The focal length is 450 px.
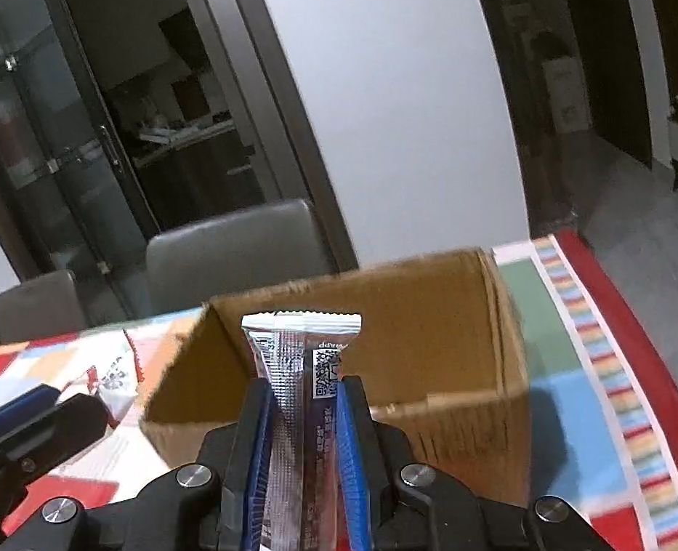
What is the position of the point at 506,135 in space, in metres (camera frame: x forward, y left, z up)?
(1.257, -0.516, 0.422)

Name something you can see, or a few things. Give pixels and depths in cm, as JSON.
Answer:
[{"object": "slim dark snack bar", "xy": [297, 452], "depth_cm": 10.9}]

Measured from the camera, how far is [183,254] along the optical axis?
78.9cm

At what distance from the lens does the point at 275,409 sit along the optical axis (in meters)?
0.110

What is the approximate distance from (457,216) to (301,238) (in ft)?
2.730

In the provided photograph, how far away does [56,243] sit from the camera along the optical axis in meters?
1.775

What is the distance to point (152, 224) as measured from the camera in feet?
5.423

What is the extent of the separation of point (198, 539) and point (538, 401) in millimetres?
366

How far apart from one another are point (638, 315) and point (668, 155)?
126.3cm

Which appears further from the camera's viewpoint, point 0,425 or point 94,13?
point 94,13

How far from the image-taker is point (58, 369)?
27.19 inches

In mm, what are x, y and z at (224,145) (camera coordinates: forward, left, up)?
(3415, 912, 1044)

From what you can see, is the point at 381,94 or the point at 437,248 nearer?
the point at 381,94

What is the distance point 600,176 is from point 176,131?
3.268 metres

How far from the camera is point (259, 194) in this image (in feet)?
11.719

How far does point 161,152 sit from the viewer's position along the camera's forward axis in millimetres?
3278

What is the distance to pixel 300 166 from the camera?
4.656ft

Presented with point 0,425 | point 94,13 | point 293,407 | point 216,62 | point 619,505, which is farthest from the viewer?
point 94,13
